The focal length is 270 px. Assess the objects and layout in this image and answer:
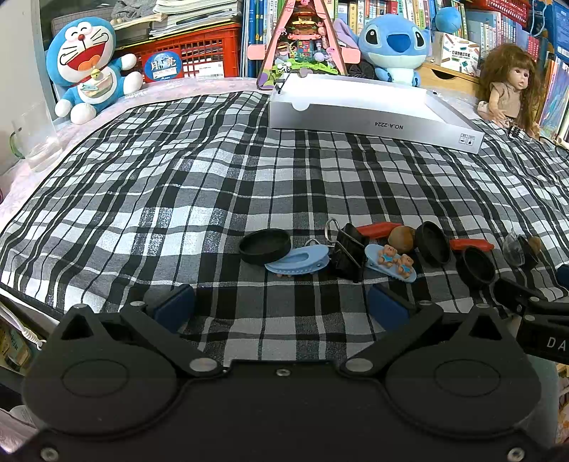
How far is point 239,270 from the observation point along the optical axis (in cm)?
16.4

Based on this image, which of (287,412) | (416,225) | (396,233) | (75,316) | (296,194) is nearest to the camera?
(287,412)

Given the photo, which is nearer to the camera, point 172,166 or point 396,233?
point 396,233

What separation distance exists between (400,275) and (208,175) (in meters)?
0.18

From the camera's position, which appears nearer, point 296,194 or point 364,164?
point 296,194

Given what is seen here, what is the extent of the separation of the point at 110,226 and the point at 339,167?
219mm

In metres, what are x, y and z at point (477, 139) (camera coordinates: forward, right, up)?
(0.284, 0.272, 0.118)

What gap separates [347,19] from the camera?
19.41 inches

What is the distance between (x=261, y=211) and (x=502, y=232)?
229 mm

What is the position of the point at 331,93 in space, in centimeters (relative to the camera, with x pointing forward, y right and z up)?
(43.0, 8.8, 23.4)

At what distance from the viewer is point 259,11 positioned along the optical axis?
448 millimetres

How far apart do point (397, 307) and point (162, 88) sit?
1.961 feet

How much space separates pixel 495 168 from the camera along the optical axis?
27.4 cm

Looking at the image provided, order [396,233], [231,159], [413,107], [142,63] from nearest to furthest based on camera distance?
[396,233]
[231,159]
[413,107]
[142,63]

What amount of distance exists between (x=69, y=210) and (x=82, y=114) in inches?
13.98

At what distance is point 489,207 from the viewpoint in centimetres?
21.1

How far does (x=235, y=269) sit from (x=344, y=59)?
0.49 metres

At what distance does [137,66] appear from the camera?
0.50 m

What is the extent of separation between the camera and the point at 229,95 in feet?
1.37

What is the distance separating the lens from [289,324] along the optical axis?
0.14 metres

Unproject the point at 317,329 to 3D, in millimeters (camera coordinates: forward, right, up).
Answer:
(134, 18, -57)

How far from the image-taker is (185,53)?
0.50 m
